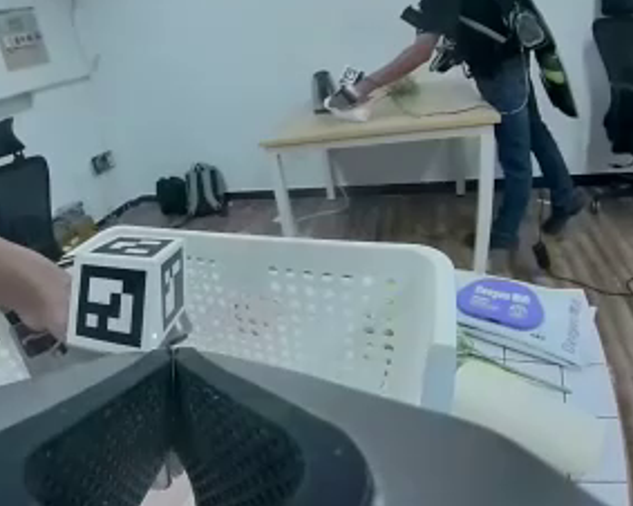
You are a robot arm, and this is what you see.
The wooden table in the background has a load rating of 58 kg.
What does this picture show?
A gripper is in front of a white basket on a table, while someone in jeans leans over another table in the background.
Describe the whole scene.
The view is from a dark gripper facing a white basket with holes in its sides, next to a purple and white package. A cube with black and white square markers is on the left, near someone's hand. Behind, a person in jeans reaches across a light wooden table with white legs, and bags sit on the floor by the wall.
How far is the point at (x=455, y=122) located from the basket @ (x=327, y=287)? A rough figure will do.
It comes to 124 cm.
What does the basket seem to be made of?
White plastic
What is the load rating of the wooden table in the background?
The wooden table's load rating is 58 kg.
